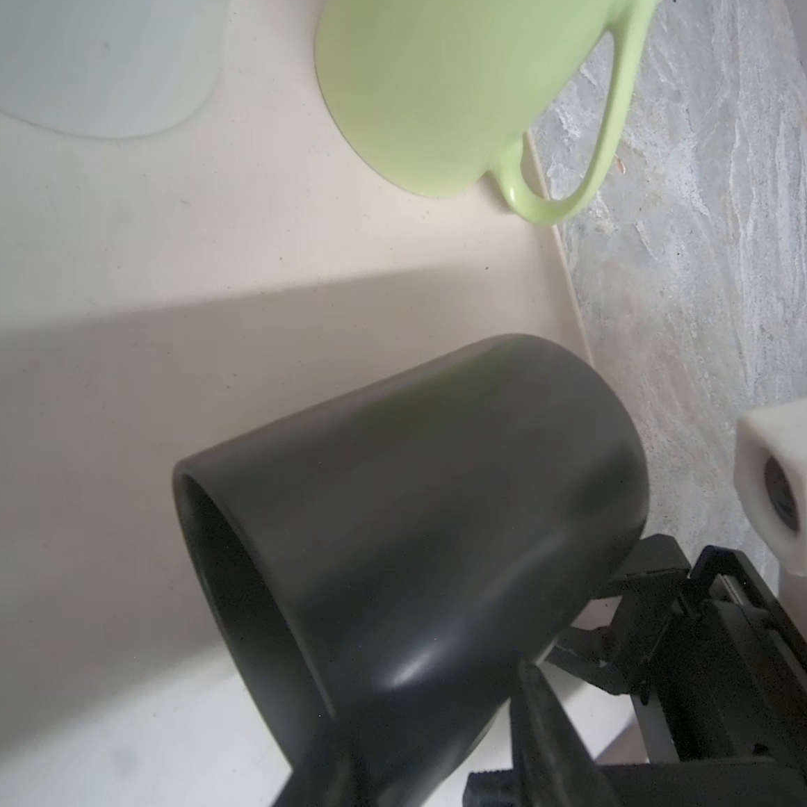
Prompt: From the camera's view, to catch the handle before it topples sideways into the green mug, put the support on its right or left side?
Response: left

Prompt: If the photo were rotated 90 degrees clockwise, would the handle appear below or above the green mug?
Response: below

